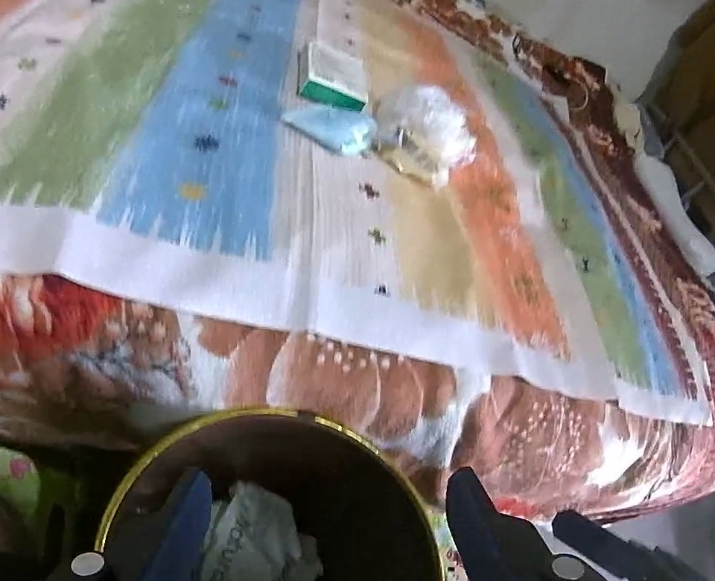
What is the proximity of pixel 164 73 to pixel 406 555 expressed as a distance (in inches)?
18.58

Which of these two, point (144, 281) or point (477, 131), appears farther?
point (477, 131)

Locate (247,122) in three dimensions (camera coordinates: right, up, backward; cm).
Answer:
(-9.3, 15.1, -37.7)

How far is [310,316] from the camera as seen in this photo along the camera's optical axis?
291mm

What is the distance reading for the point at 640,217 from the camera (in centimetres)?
92.0

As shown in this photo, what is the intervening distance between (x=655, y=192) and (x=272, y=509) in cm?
119.3

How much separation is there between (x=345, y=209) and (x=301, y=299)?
101 millimetres

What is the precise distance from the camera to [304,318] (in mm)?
288

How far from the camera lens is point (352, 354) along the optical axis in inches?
11.85

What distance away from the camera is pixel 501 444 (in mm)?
374

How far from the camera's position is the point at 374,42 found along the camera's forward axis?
645 millimetres

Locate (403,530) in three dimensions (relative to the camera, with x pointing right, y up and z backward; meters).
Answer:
(0.038, -0.186, -0.322)

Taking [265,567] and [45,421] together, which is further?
[265,567]

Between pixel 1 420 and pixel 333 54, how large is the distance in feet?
1.716

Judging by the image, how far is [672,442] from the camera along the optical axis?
1.604 feet

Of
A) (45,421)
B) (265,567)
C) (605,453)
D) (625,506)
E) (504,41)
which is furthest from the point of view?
(504,41)

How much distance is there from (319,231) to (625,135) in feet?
4.007

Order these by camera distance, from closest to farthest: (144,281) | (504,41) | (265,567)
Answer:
1. (144,281)
2. (265,567)
3. (504,41)

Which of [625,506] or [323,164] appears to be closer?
[323,164]

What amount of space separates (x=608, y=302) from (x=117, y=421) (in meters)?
0.571

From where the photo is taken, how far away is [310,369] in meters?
0.289

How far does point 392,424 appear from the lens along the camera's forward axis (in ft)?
1.065

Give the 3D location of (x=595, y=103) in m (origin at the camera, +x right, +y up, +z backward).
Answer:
(0.685, 0.564, -1.123)
